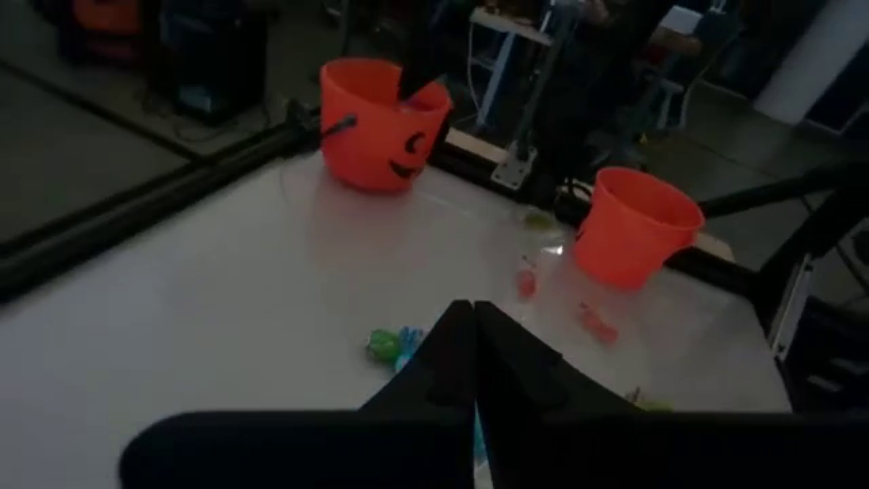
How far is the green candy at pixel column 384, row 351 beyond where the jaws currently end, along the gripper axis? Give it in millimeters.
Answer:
244 millimeters
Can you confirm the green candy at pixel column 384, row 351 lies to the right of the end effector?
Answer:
no
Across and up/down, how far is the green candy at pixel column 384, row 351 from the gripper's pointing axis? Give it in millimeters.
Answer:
left 58 millimeters; down 166 millimeters
